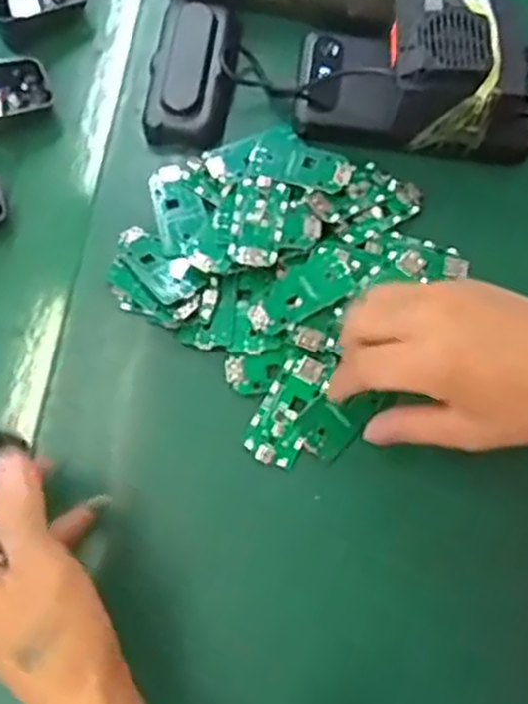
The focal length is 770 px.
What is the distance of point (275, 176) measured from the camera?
47.8cm

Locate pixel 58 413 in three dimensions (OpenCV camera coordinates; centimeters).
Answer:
(-11.9, 3.5, 45.1)

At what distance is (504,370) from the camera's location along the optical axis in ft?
1.184

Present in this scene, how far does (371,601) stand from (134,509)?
139 millimetres

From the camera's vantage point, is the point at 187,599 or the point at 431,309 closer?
the point at 431,309

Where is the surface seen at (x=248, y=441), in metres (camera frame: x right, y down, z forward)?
(-0.009, 0.051, 0.447)

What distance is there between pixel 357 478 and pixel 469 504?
2.54 inches

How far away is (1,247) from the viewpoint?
506mm

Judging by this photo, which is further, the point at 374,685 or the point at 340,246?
the point at 340,246

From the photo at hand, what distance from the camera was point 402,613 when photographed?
43.0 cm

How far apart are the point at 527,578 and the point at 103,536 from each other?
23.3 centimetres

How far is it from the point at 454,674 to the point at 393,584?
0.054 m

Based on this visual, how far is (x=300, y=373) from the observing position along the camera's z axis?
0.451 metres

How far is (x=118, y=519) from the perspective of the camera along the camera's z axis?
0.428 metres

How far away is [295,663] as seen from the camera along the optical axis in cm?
41.5

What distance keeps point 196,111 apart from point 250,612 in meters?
0.302

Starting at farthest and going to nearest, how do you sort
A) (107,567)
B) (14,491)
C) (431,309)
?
1. (107,567)
2. (431,309)
3. (14,491)

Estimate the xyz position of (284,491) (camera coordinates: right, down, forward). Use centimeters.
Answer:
(1.2, 7.9, 44.4)

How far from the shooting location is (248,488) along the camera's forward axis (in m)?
0.443

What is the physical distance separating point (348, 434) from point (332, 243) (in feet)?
0.381

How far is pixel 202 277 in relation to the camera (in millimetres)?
458

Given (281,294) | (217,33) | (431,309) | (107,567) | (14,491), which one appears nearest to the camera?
(14,491)

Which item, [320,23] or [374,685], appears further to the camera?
[320,23]
